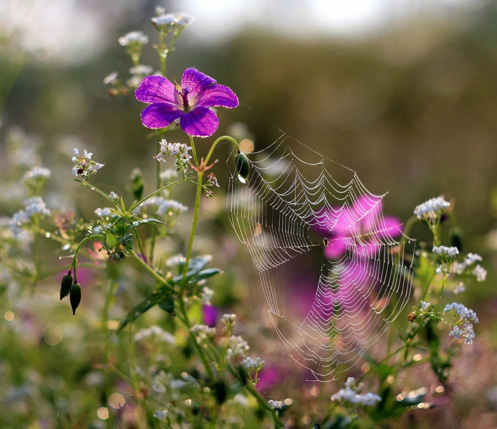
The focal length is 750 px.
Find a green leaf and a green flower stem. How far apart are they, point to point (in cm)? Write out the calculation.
Green leaf: pixel (145, 306), depth ≈ 29.0 cm
Green flower stem: pixel (195, 215), depth ≈ 28.4 cm
Gap in the image plane ≈ 4.0 cm
Depth gap = 29.0 − 28.4 = 0.6 cm
Straight-line distance = √(gap in the image plane² + depth gap²) = √(4.0² + 0.6²) = 4.0 cm
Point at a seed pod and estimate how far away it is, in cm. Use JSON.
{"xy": [75, 296], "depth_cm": 27.0}
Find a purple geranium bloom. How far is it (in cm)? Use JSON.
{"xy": [184, 102], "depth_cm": 27.7}
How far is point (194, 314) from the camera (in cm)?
35.5
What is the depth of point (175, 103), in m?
0.278
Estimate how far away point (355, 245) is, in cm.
42.7
